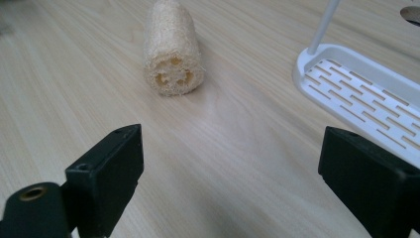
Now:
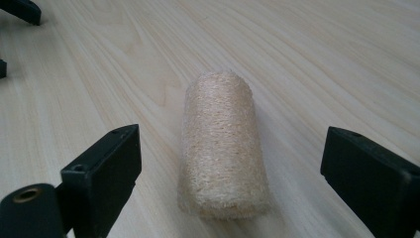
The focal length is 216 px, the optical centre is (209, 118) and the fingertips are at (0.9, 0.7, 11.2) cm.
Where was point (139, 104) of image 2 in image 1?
[112, 42]
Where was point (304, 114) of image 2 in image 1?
[234, 39]
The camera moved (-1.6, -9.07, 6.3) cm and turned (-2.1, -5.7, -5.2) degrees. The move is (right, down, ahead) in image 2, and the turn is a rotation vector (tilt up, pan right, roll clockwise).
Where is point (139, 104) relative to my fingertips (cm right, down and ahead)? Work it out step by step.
Same point in image 1: (112, 42)
Lens distortion: small
With the camera's turn undone = (112, 42) rotated by (2.1, 5.7, 5.2) degrees = (143, 29)
Disparity in y = 29 - 104 = -75 px
Pixels from centre = 29 - 118 = -89 px
Depth = (focal length * move down - pixels from centre * move ahead) / disparity = (216 * (-9.07) - (-89) * 6.3) / (-75) = (-1959.12 - (-560.7)) / (-75) = -1398.42 / (-75) = 18.6 cm
Right of the camera = (x - centre x) * depth / focal length = (139 - 209) * 18.6 / 216 = -6.0 cm
Down from the camera = (y - centre y) * depth / focal length = (104 - 118) * 18.6 / 216 = -1.2 cm
Offset = (right, down, depth) - fingertips = (-6.0, -1.2, 18.6) - (0.9, 0.7, 11.2) = (-6.9, -1.9, 7.4) cm
Would closing now pinch that exact spot? no
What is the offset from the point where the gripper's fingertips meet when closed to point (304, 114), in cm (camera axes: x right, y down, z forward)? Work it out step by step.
Same point in image 1: (234, 39)
Lens distortion: small
With the camera's turn undone = (234, 39) rotated by (2.1, 5.7, 5.2) degrees = (264, 32)
Disparity in y = 32 - 114 = -82 px
Pixels from centre = 32 - 118 = -86 px
Depth = (focal length * move down - pixels from centre * move ahead) / disparity = (216 * (-9.07) - (-86) * 6.3) / (-82) = (-1959.12 - (-541.8)) / (-82) = -1417.32 / (-82) = 17.3 cm
Right of the camera = (x - centre x) * depth / focal length = (304 - 209) * 17.3 / 216 = 7.6 cm
Down from the camera = (y - centre y) * depth / focal length = (114 - 118) * 17.3 / 216 = -0.3 cm
Offset = (right, down, depth) - fingertips = (7.6, -0.3, 17.3) - (0.9, 0.7, 11.2) = (6.7, -1.0, 6.1) cm
Would closing now pinch that exact spot? no
